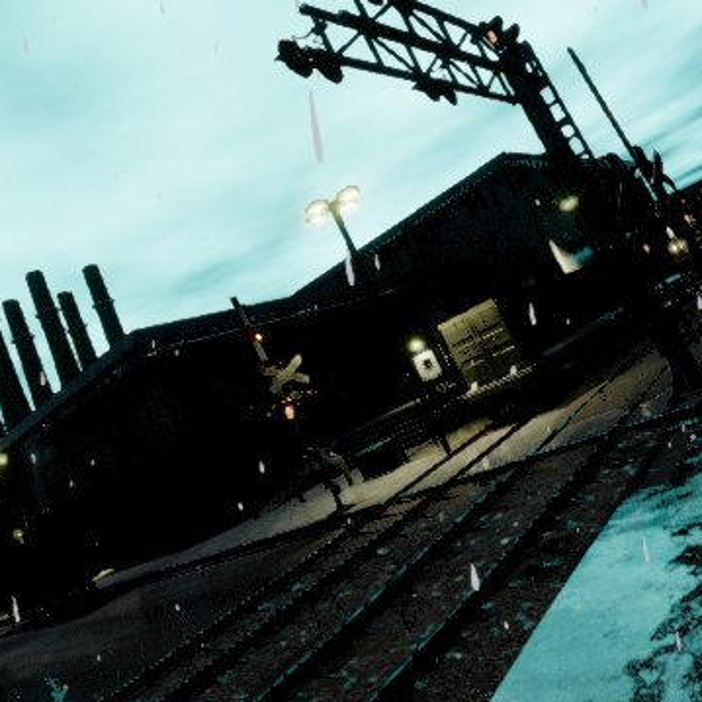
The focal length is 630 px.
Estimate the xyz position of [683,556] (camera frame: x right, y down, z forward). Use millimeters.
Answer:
(3789, 2279, 7590)

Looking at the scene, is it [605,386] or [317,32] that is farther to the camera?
[605,386]

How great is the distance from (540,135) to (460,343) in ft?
31.7

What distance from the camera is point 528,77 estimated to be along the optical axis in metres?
13.5

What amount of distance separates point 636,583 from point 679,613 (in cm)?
98

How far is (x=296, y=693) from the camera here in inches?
332

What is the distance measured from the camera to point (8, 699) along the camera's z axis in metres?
17.0

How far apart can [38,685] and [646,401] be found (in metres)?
16.9

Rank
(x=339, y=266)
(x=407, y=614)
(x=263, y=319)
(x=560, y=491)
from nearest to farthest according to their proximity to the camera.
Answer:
(x=407, y=614), (x=560, y=491), (x=263, y=319), (x=339, y=266)

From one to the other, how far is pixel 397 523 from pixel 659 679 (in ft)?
29.7

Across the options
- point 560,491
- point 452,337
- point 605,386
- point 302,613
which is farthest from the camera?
point 452,337

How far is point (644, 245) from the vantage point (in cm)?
1316

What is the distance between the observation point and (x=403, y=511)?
16596 mm

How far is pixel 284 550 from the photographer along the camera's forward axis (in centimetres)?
1981

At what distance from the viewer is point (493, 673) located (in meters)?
6.96

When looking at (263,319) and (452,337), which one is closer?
(452,337)

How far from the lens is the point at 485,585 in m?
8.74

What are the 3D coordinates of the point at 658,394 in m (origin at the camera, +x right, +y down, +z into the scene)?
(7.42, 0.93, 15.60)

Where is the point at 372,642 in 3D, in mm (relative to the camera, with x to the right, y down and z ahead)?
(279, 3903, 9106)

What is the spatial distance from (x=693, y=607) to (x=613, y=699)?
1431 millimetres

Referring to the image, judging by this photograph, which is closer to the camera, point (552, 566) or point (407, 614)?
point (552, 566)

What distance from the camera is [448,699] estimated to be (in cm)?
678

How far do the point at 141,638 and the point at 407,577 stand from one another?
943 centimetres
